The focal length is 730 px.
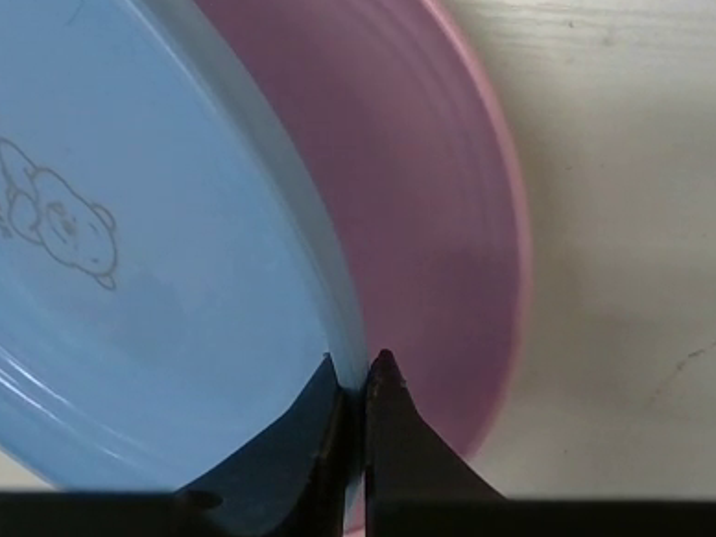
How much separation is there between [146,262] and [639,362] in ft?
0.462

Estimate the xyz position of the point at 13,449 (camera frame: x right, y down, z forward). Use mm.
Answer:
(-109, 58, 232)

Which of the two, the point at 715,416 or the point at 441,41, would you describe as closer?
the point at 441,41

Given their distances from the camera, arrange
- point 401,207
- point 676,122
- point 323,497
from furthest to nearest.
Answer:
point 401,207, point 676,122, point 323,497

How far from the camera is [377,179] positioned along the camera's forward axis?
209mm

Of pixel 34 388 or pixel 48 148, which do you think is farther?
pixel 34 388

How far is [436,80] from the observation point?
19.1 cm

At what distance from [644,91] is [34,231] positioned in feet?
0.534

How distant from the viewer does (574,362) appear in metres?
0.215

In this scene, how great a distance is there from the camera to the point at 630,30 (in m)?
0.185

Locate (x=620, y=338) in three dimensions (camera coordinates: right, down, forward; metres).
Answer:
(0.077, 0.021, 0.209)

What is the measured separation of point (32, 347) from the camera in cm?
21.4

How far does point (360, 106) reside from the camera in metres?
0.203

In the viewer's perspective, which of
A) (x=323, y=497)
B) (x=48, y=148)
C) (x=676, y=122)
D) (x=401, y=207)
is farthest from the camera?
(x=401, y=207)

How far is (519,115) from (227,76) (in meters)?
0.103

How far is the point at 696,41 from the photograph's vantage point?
181 mm

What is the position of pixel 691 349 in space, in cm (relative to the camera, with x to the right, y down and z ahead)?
(9.6, 2.3, 20.3)

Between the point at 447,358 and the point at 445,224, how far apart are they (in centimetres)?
4.1

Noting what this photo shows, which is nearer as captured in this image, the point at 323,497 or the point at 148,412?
the point at 323,497

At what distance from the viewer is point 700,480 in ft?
0.699

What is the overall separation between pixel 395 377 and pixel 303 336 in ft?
0.109

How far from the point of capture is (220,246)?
0.510 feet

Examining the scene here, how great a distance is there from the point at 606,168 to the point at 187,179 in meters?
0.114
